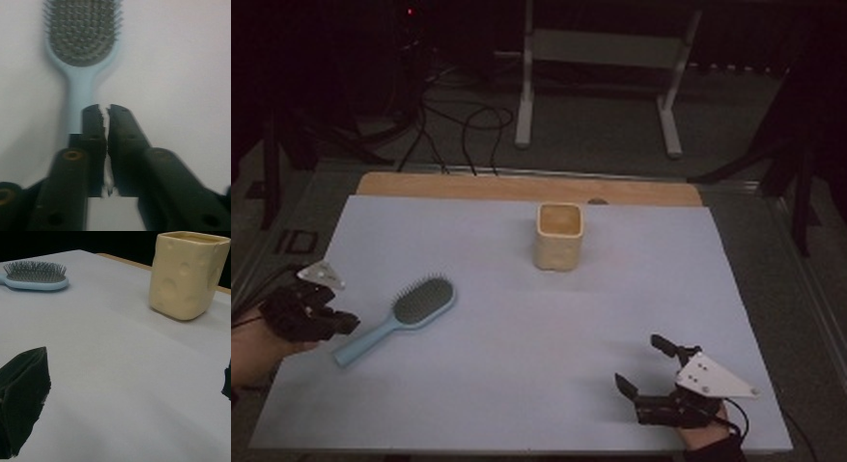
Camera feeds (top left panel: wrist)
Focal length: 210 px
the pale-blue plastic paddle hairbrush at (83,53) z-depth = 7.2 inches.
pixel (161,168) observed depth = 2.7 inches.
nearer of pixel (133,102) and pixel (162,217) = Pixel (162,217).
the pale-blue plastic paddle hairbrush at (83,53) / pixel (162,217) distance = 6.1 inches.
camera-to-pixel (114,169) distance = 3.3 inches.
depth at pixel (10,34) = 7.8 inches.
